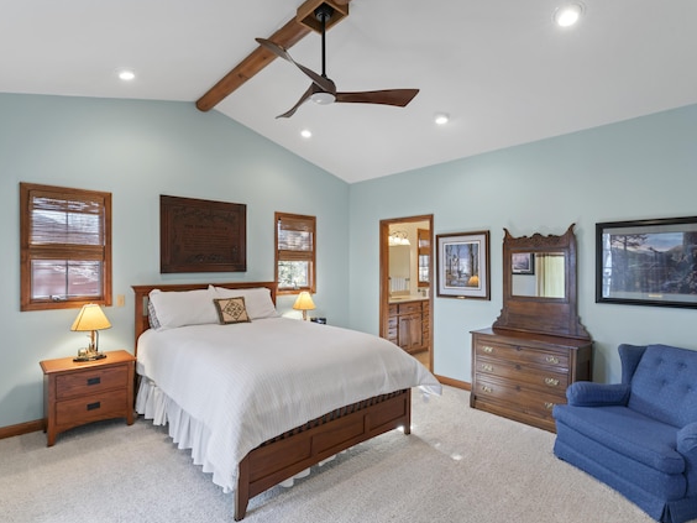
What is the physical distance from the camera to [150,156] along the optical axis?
4.14 m

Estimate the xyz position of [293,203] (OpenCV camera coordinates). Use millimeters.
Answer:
(-790, -831, 5437)

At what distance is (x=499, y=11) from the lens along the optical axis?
2.55 meters

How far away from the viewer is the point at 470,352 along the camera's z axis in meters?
4.56

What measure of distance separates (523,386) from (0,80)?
5298 mm

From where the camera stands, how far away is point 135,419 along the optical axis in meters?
3.61

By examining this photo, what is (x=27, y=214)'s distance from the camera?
11.1 ft

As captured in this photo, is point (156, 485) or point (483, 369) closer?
point (156, 485)

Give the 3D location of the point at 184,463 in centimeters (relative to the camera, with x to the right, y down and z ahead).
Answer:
(-125, 153, 288)

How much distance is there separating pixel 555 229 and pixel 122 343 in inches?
181

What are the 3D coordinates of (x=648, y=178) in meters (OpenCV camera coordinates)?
(2.61, -0.72, 3.36)

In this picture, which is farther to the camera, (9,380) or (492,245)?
(492,245)

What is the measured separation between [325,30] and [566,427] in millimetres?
3470

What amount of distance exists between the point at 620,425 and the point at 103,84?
16.5ft

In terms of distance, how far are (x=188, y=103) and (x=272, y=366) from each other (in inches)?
137

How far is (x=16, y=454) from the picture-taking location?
2970 millimetres

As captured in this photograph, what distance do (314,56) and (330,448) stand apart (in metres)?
3.26

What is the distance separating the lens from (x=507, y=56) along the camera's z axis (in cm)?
294

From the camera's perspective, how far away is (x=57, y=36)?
103 inches

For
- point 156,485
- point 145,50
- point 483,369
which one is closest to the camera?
point 156,485

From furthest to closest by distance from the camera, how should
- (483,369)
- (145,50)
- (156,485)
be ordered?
1. (483,369)
2. (145,50)
3. (156,485)

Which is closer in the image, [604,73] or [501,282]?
[604,73]

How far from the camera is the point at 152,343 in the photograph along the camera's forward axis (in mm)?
3515
